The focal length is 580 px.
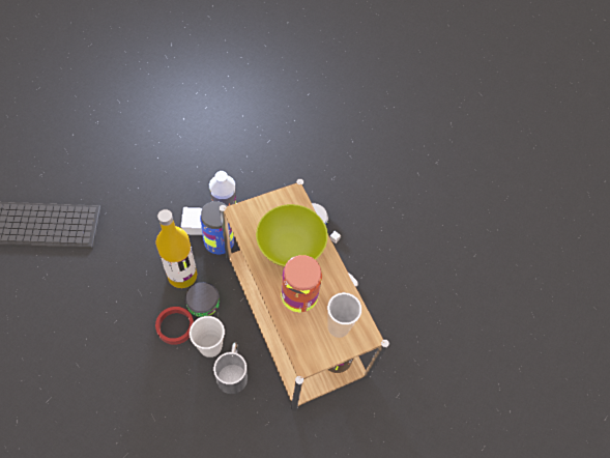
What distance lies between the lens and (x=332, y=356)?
46.38 inches

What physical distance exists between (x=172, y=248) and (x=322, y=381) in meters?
0.479

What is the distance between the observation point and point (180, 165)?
66.58 inches

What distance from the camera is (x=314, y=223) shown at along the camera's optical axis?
129.8 centimetres

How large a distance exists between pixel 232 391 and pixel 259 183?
608 mm

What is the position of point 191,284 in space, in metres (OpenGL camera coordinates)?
(-0.296, -0.144, -1.501)

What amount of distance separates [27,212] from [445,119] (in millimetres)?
1259

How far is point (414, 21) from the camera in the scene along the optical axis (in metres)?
2.055

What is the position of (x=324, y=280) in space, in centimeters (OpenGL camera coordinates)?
(4.3, -11.2, -126.3)

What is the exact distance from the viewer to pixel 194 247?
1561 mm

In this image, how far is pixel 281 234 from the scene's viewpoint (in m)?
1.308

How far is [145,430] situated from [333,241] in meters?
0.677

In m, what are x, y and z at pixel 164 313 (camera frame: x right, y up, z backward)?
(-0.351, -0.211, -1.437)

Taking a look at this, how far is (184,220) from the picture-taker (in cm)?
155.5

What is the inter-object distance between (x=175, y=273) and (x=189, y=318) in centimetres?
12.3

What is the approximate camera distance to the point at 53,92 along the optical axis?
1796mm

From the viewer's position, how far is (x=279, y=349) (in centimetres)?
142.0
